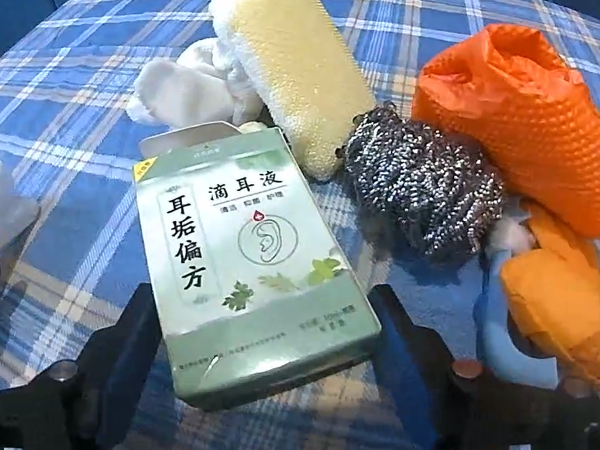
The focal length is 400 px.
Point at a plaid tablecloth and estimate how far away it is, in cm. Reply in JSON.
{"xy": [65, 47], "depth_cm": 28.6}
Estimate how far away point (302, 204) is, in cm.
12.3
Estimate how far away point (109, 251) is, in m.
0.151
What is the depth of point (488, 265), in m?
0.122
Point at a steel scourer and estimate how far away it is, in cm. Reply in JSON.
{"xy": [426, 189], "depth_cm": 11.0}
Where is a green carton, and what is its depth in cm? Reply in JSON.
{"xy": [251, 267], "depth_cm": 10.9}
